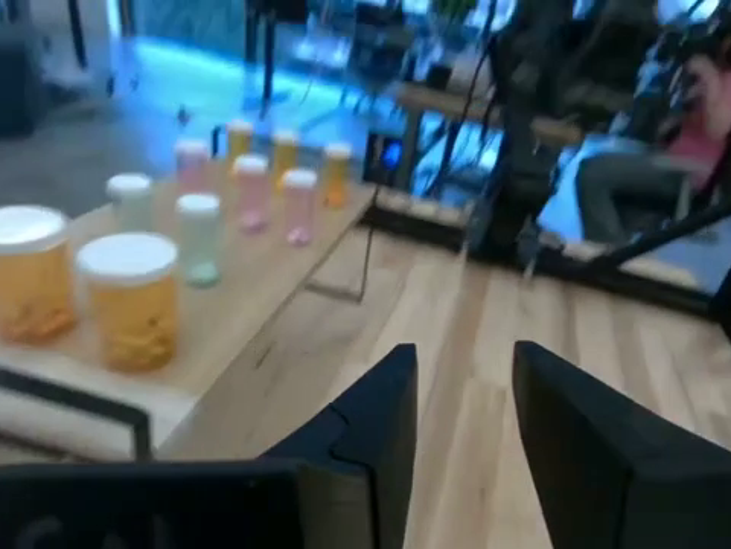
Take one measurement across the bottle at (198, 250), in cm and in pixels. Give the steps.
Real span ≈ 6.4 cm
Edges: (198, 194), (198, 285)
Span in the image = 285 − 194 = 91 px
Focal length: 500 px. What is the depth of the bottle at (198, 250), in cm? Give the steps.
Distance from the camera = focal length × real span ÷ span in the image = 500 × 6.4 ÷ 91 = 35.2 cm
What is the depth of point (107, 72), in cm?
375.5
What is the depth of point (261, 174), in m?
0.413
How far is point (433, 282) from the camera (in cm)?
71.0
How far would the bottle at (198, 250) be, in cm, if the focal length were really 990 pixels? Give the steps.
Distance from the camera = focal length × real span ÷ span in the image = 990 × 6.4 ÷ 91 = 69.6 cm
